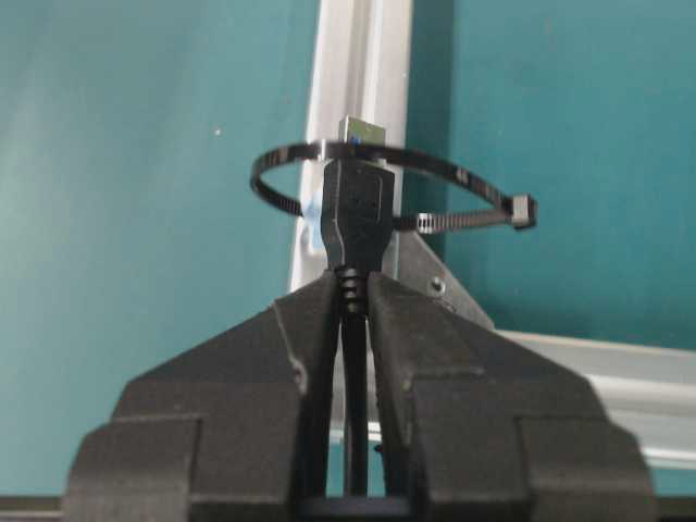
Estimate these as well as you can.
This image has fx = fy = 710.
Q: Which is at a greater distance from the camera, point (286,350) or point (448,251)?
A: Point (448,251).
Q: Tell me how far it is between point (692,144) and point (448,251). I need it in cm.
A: ~10.6 cm.
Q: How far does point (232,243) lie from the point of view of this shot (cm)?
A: ~22.6 cm.
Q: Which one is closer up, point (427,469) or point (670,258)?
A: Point (427,469).
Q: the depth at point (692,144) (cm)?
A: ~26.1 cm.
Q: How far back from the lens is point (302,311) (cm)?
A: ~11.8 cm.
